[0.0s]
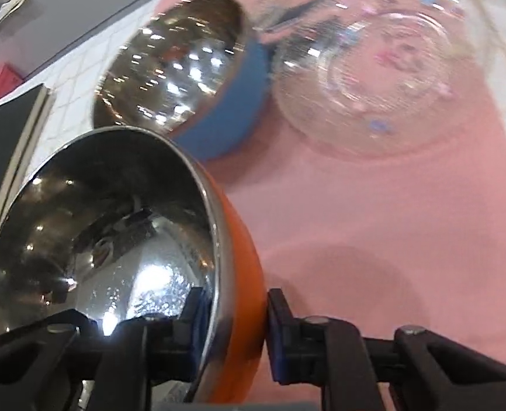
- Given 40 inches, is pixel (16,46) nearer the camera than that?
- No
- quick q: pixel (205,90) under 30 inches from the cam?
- Yes
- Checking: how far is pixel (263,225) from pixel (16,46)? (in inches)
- Approximately 73 inches
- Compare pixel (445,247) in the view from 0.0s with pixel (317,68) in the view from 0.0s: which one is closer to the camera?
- Pixel (445,247) in the view from 0.0s
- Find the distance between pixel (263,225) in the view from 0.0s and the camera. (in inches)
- Approximately 11 inches
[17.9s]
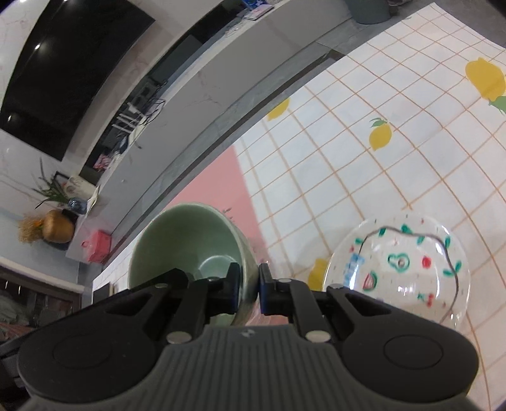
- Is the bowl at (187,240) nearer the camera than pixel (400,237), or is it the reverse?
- The bowl at (187,240)
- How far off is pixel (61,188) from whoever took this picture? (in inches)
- Approximately 60 inches
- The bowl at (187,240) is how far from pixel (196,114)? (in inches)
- Approximately 52 inches
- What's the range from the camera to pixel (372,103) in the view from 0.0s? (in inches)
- Approximately 10 inches
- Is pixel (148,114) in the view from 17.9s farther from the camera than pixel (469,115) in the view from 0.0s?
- Yes
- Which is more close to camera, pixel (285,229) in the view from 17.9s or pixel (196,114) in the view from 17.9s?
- Pixel (285,229) in the view from 17.9s
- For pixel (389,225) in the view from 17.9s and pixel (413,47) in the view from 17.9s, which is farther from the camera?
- Pixel (413,47) in the view from 17.9s
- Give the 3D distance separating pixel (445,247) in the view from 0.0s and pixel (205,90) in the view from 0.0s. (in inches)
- Approximately 7 inches
